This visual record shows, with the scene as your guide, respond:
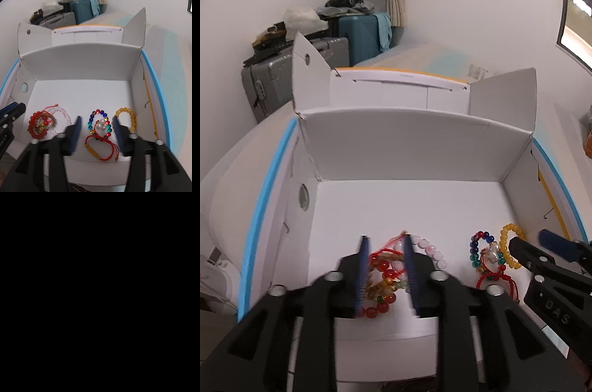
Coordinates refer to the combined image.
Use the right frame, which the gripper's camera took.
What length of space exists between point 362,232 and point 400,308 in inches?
4.13

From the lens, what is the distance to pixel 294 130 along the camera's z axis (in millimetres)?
164

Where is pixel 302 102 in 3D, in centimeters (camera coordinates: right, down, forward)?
(-11.1, -11.4, 18.3)

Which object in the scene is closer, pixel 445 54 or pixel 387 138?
pixel 387 138

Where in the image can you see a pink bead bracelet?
[432, 250]

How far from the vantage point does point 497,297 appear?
0.061 m

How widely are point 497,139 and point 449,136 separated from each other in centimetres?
7.7

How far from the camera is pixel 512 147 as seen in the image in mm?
240

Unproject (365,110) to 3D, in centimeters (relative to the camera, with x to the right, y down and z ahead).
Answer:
(-3.2, -9.3, 18.5)

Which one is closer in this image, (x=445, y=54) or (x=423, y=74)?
(x=423, y=74)

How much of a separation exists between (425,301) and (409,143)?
19.6cm

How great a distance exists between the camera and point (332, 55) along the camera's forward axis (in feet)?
1.906

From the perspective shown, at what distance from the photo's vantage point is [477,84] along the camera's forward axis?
1.189 ft

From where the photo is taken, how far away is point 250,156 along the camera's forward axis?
27.9 centimetres

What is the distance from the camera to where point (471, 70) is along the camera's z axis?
73.3 cm

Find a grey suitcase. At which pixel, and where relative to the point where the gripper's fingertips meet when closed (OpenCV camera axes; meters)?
(266, 81), offset (-0.415, -0.423, 0.287)

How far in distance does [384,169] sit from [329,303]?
0.716 feet

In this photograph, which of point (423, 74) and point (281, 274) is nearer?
point (281, 274)

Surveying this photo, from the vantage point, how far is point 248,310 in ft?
0.233
